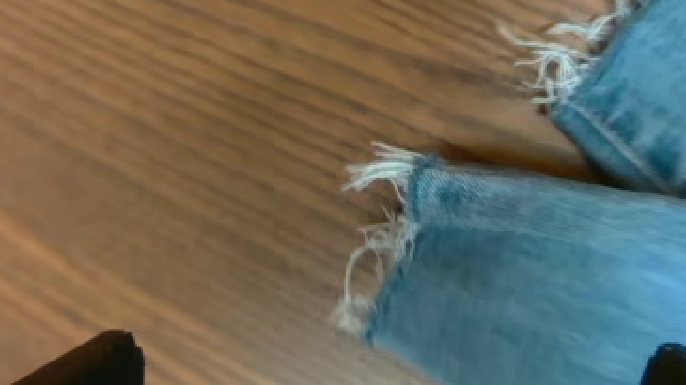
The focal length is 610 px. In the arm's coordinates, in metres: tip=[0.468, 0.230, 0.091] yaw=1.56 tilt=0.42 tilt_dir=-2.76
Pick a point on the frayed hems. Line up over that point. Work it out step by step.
Frayed hems: at (420, 192)
Going straight down, the gripper lands at: (447, 238)
Error right in the picture ≈ -0.008 m
Error up in the picture ≈ 0.015 m
Picture right, in the arm's axes = (cos(yaw), sin(yaw)) = (cos(1.56), sin(1.56)) = (0.011, 1.000)
Picture up, in the arm's axes = (-sin(yaw), cos(yaw)) = (-1.000, 0.011)
Move = error right × picture right + error up × picture up = -0.008 × (0.011, 1.000) + 0.015 × (-1.000, 0.011) = (-0.015, -0.008) m
Goal = tip + move = (0.468, 0.230) + (-0.015, -0.008) = (0.453, 0.222) m
Distance to move = √((-0.015)² + (-0.008)²) = 0.017 m
Lined up to begin with (within 0.02 m)? 0.017 < 0.02, so yes
